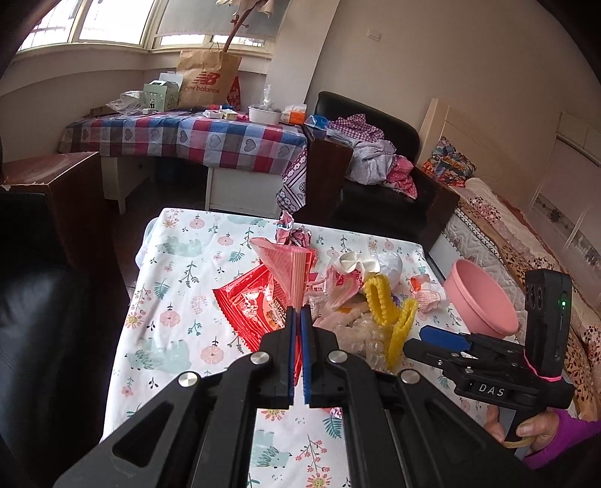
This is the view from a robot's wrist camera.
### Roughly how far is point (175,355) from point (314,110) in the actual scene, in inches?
Estimated: 62.1in.

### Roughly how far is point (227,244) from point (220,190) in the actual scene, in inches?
Estimated: 32.1in.

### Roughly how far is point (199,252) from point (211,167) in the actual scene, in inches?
Estimated: 31.5in.

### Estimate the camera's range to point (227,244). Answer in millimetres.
It's about 328mm away.

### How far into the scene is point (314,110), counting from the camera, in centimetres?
It's roughly 133.1cm from the lens.

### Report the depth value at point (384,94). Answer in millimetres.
Looks like 1288mm.

